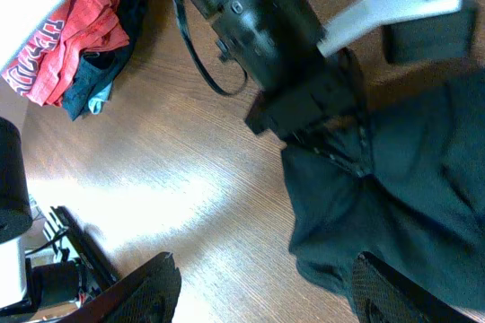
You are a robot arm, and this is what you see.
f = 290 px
For the next grasp on the dark garment at pixel column 428, row 196, shift left or shift right?
(a) left
(b) right
Answer: (b)
Ignoring left-right and up-down, how far ahead of the fingers along the gripper's axis is the dark garment at pixel column 428, row 196?
(a) 883 mm
(b) 436 mm
(c) 215 mm
(d) 106 mm
Answer: (d)
